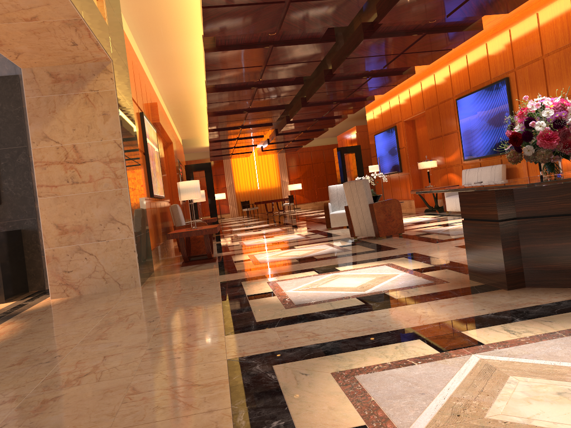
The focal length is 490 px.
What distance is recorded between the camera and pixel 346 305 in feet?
11.9

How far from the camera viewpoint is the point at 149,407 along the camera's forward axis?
219 cm

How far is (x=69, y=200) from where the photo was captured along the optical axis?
230 inches

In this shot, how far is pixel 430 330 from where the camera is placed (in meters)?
2.79

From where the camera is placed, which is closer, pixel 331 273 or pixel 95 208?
pixel 331 273

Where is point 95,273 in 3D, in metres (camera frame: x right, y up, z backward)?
(-2.26, -0.95, -5.87)

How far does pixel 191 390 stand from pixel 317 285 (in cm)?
237

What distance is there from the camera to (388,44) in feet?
28.5

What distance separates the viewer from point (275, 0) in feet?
20.1

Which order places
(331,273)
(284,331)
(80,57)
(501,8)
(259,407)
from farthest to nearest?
(501,8)
(80,57)
(331,273)
(284,331)
(259,407)

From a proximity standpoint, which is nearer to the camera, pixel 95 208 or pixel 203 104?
pixel 95 208

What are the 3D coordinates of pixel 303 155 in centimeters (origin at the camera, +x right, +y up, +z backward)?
(110, 242, -3101)

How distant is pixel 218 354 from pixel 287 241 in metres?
6.51

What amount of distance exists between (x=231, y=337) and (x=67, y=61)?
13.8 feet

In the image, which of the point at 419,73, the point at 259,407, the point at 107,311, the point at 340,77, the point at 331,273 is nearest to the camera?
the point at 259,407

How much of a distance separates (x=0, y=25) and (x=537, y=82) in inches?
323

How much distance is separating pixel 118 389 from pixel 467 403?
1.65m

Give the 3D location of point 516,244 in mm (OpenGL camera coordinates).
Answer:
(1624, -352, -3473)

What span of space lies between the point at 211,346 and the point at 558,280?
2.35 metres

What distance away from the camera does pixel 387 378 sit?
217 cm

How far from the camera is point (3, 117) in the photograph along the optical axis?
22.1ft

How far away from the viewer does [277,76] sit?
9.96 meters
